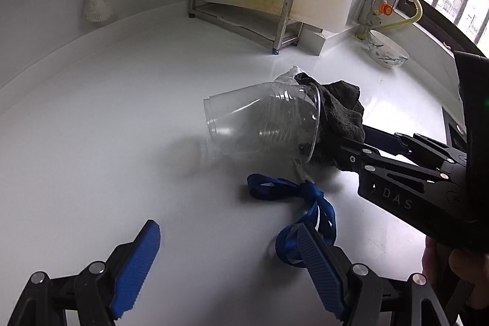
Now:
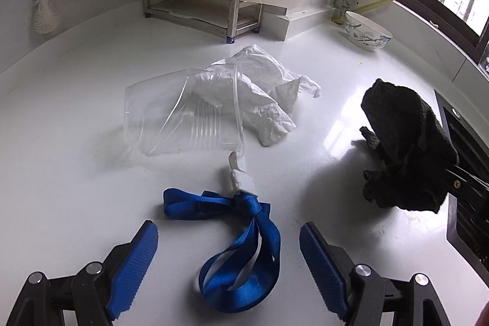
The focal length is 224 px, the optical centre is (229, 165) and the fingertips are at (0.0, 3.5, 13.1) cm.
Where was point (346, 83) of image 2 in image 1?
[369, 98]
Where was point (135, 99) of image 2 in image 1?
[218, 108]
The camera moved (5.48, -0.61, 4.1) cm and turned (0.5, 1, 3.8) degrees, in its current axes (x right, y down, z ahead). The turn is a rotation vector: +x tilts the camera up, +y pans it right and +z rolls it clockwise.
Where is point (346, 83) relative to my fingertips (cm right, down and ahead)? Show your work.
Match in image 1: (369, 98)
Lens distortion: too large to triangulate
Depth ≈ 27.1 cm
Right of the camera ≈ 16.6 cm
Down from the camera ≈ -11.6 cm
From the fingertips = (right, down, depth) − fingertips = (16.6, -11.6, 27.1) − (0.0, 3.5, 13.1) = (16.6, -15.1, 14.0) cm
Is that point where the fingertips would close? no
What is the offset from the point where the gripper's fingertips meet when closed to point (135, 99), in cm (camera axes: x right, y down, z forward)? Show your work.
Match in image 1: (218, 108)
Lens distortion: too large to triangulate
Depth ≈ 15.3 cm
Right of the camera ≈ -7.1 cm
Down from the camera ≈ -4.9 cm
From the fingertips = (right, down, depth) − fingertips = (-7.1, -4.9, 15.3) − (0.0, 3.5, 13.1) = (-7.1, -8.4, 2.2) cm
Is that point where the fingertips would close? no
